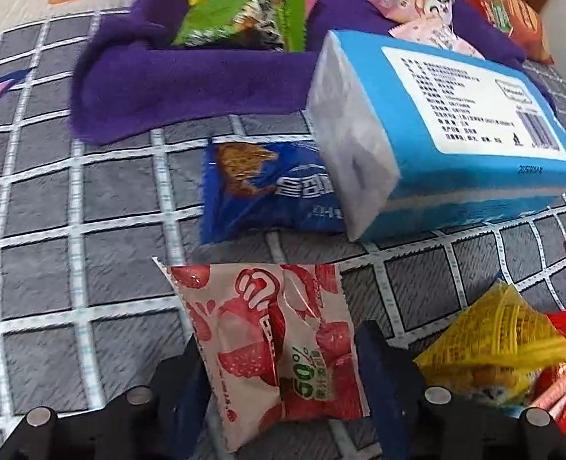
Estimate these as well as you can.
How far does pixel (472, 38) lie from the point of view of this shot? Depth: 28.8cm.
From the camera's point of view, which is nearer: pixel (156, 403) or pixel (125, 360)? Pixel (156, 403) is the nearer one.
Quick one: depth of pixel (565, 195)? Close to 22.9cm.
